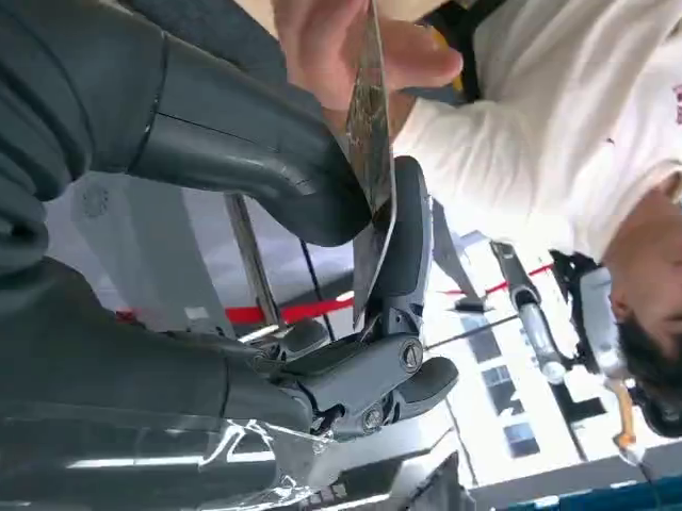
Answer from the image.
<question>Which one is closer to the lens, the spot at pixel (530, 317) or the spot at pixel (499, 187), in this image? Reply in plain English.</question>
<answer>Comparing how far the spot at pixel (530, 317) and the spot at pixel (499, 187) are from the camera, the nearer is the spot at pixel (499, 187).</answer>
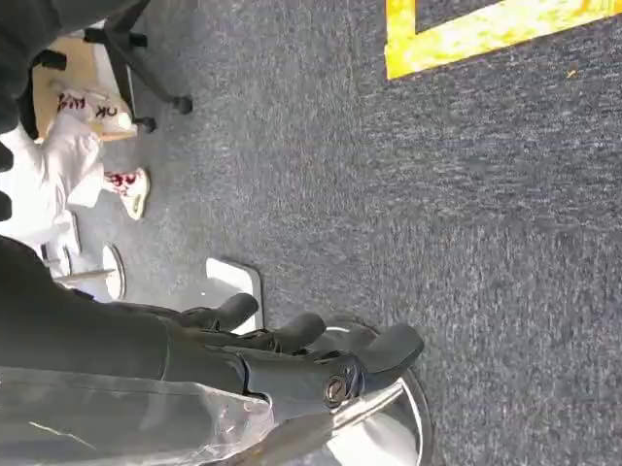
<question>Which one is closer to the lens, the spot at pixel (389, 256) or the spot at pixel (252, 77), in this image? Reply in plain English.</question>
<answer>Comparing how far the spot at pixel (389, 256) and the spot at pixel (252, 77) are from the camera, the nearer is the spot at pixel (389, 256).</answer>
